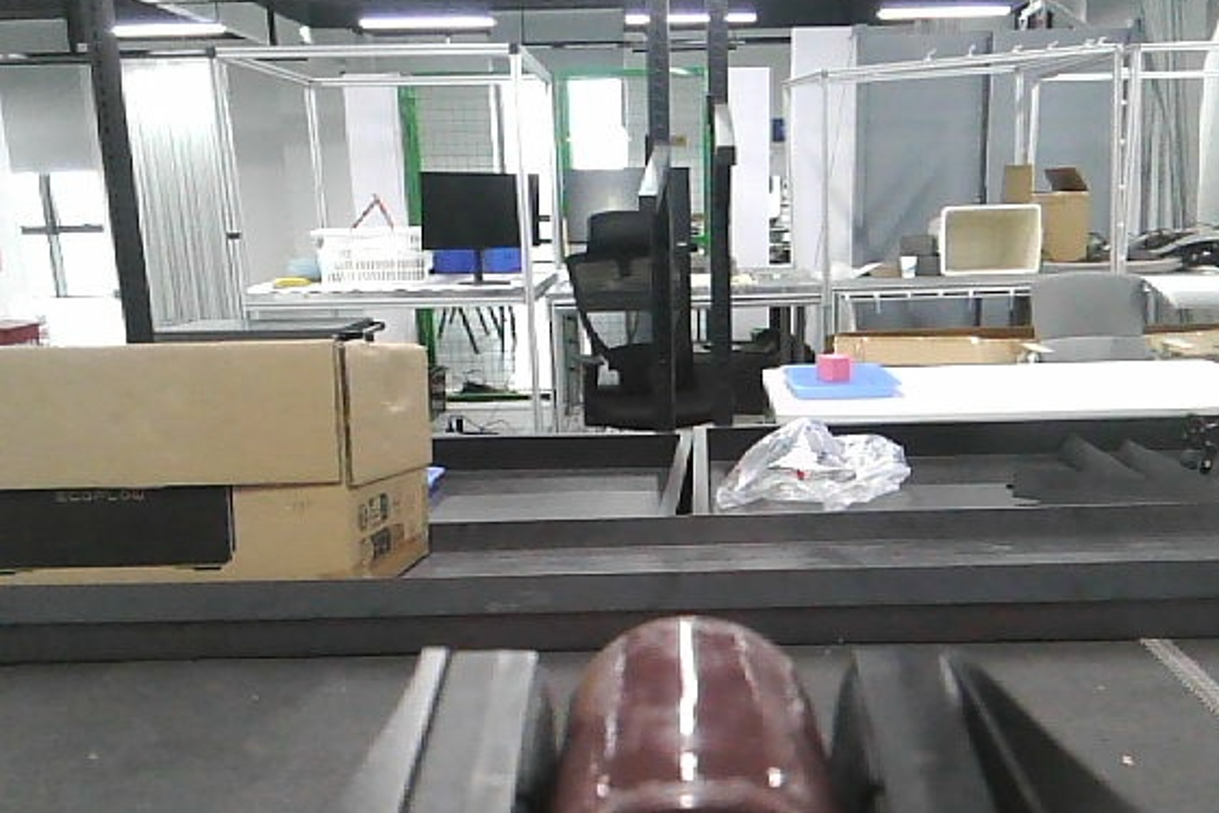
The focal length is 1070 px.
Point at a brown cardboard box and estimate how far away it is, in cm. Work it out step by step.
Location: (231, 459)
Edge pixels: (211, 344), (215, 579)
Size in pixels = sqrt((215 - 211)^2 + (579 - 344)^2) = 235 px
True size ≈ 21.6 cm
Depth = focal length * true size / size in pixels = 1070 * 21.6 / 235 = 98.3 cm
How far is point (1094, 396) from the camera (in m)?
2.137
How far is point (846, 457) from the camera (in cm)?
168.6
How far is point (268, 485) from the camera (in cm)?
97.7
